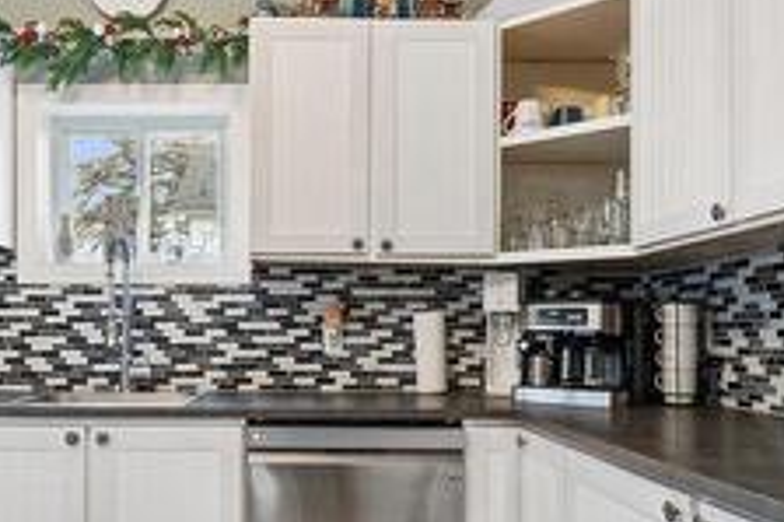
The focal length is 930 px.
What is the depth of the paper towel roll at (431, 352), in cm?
317.8
